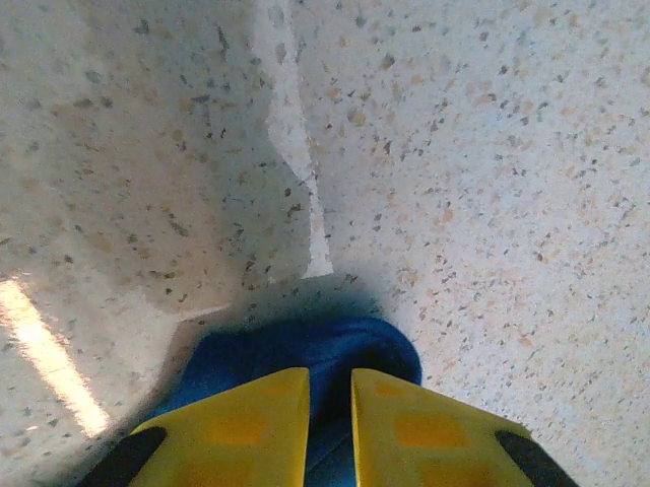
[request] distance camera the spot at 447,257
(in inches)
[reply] 4.8 in
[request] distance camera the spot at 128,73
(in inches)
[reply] 2.9 in
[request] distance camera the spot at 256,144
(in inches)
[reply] 3.5 in
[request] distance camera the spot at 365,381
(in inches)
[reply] 3.2 in
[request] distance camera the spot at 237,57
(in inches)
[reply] 3.1 in
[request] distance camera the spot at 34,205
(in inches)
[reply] 3.1 in
